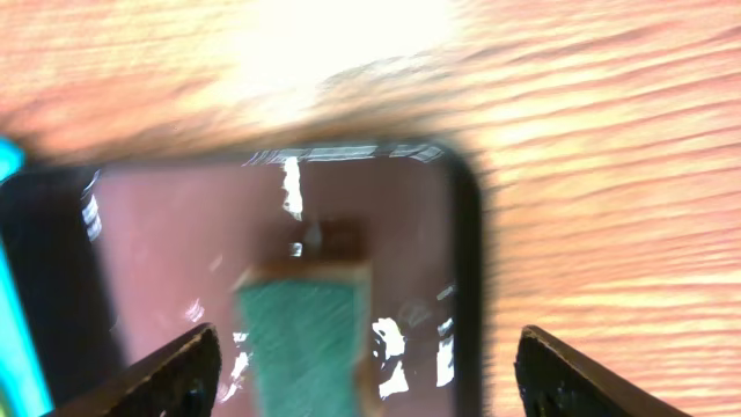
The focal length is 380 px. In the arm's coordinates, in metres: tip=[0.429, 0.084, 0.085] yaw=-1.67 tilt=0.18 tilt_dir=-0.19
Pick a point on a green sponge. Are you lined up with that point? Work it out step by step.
Green sponge: pixel (302, 314)
Spot straight below the gripper: (364, 236)
Offset right in the picture ≈ -0.027 m
Offset up in the picture ≈ -0.030 m
Picture right, in the arm's axes = (cos(yaw), sin(yaw)) = (cos(-1.67), sin(-1.67)) = (-0.099, -0.995)
Picture up, in the arm's axes = (-sin(yaw), cos(yaw)) = (0.995, -0.099)
Move = offset right · picture right + offset up · picture up = -0.027 · (-0.099, -0.995) + (-0.030) · (0.995, -0.099) = (-0.027, 0.030) m
New position = tip + move = (0.429, 0.084) + (-0.027, 0.030) = (0.402, 0.114) m
Distance to move = √((-0.027)² + 0.030²) = 0.040 m
Lined up (within 0.02 m)? 0.040 ≥ 0.02, so no
